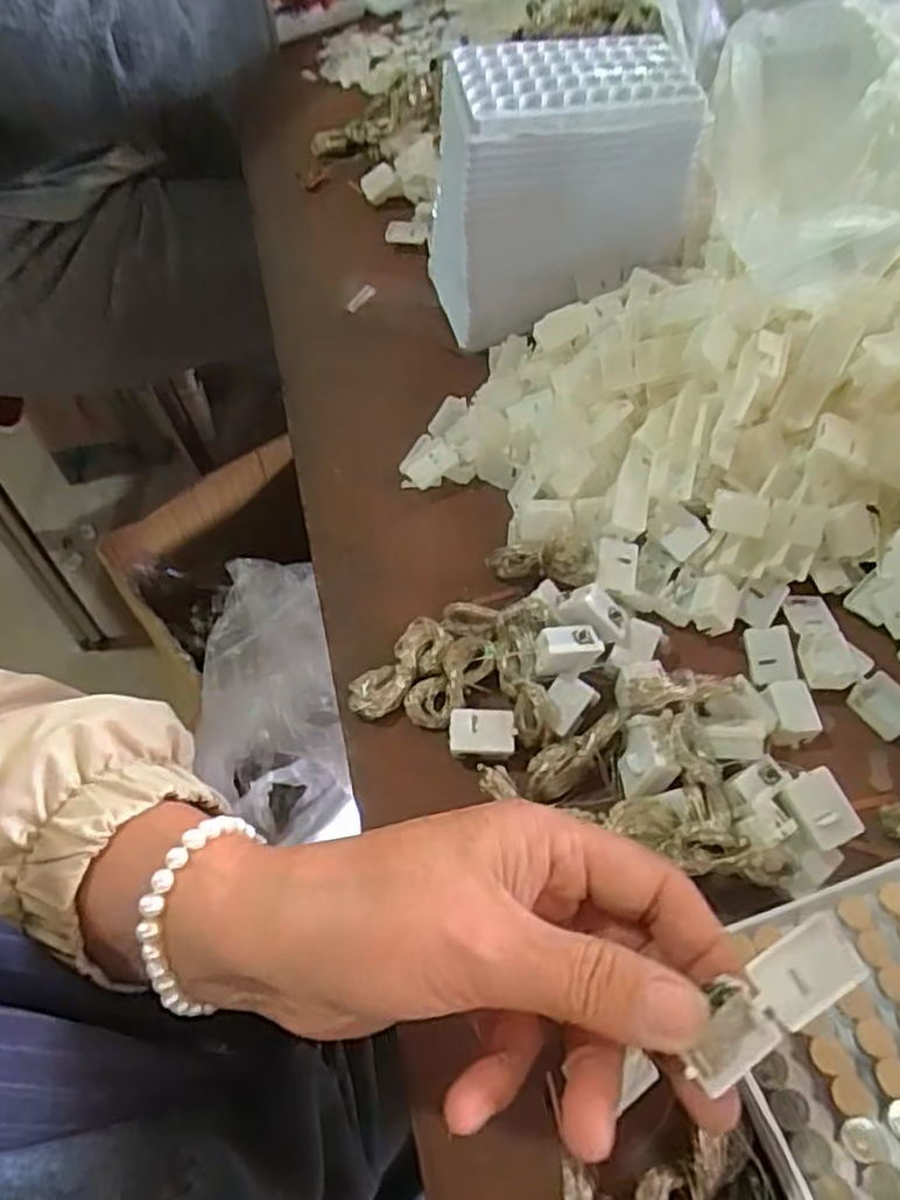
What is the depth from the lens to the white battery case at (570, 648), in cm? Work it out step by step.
Opposite edges: (535, 651), (604, 651)
True size across the line of sight ≈ 3.0 cm
Size in pixels = 604 - 535 = 69 px
Focal length ≈ 780 px
Distance = focal length * true size / size in pixels = 780 * 3.0 / 69 = 33.9 cm
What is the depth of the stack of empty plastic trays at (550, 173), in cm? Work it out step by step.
Opposite edges: (479, 45), (479, 352)
True size across the line of sight ≈ 18.1 cm
Size in pixels = 352 - 45 = 307 px
Distance = focal length * true size / size in pixels = 780 * 18.1 / 307 = 46.0 cm
